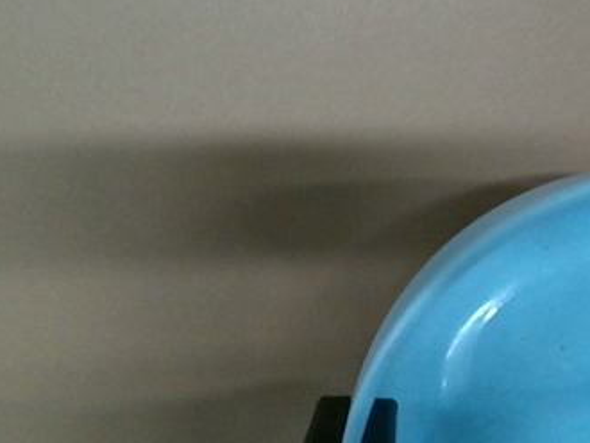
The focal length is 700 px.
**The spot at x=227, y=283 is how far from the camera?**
0.176 m

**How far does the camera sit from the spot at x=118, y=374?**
0.184 m

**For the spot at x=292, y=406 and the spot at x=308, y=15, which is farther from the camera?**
the spot at x=292, y=406

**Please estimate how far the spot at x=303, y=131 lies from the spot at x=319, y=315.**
0.047 m

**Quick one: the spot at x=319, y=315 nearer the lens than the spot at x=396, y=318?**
no

